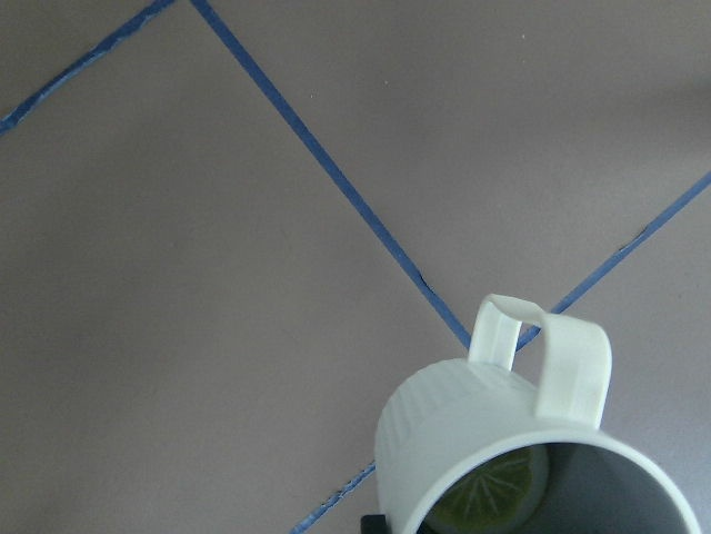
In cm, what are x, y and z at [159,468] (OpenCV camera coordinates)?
(-16.3, 16.5, 42.8)

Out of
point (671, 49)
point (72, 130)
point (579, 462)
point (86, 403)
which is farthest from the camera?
point (671, 49)

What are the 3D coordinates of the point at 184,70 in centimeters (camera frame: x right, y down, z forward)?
(-13.0, -15.1, 39.1)

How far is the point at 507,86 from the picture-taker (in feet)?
1.423

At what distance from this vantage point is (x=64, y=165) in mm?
386

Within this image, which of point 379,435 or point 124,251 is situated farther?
point 124,251

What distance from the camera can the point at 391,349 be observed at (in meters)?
0.448

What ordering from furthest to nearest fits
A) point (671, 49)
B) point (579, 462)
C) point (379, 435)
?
point (671, 49) > point (379, 435) > point (579, 462)

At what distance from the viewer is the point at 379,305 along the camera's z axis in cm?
44.1

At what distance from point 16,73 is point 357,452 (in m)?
0.400

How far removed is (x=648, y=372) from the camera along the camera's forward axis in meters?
0.494

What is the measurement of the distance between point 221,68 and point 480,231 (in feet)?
0.815

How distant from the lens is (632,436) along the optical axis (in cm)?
50.1

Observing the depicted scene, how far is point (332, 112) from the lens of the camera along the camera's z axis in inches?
16.28

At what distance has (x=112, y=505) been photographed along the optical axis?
0.425 metres

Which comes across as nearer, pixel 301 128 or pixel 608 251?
pixel 301 128

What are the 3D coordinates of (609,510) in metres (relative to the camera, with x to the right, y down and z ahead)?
(0.085, 0.080, 0.172)

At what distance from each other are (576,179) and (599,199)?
0.029 metres

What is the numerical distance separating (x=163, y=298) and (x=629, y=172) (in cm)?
41.6

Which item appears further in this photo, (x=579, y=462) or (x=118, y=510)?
(x=118, y=510)

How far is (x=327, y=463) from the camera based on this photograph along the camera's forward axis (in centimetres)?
45.2

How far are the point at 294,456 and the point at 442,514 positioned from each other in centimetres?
28.0

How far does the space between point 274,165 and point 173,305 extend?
138 mm
